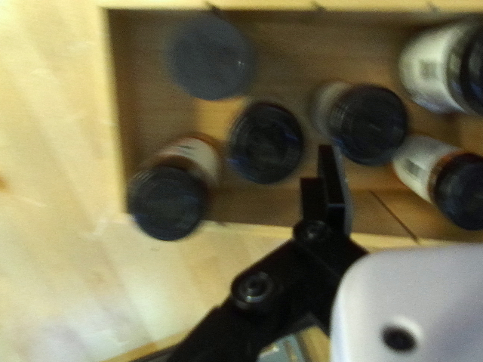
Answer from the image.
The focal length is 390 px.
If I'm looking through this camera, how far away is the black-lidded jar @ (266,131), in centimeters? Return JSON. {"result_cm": 21.0}
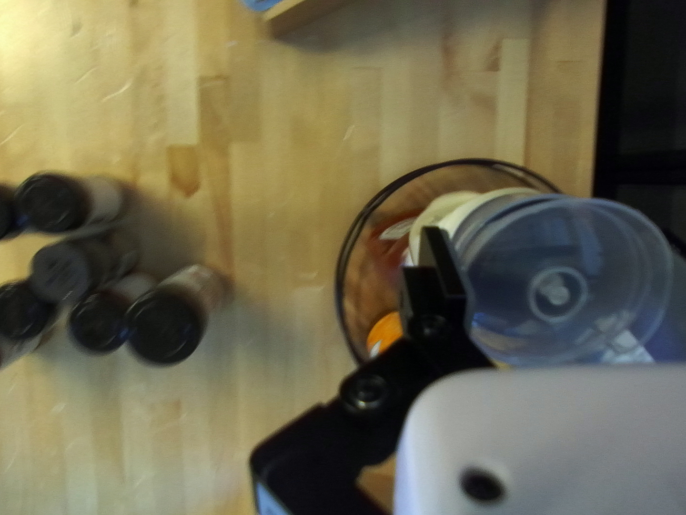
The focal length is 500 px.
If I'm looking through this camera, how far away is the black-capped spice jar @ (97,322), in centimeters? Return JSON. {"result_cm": 36.7}
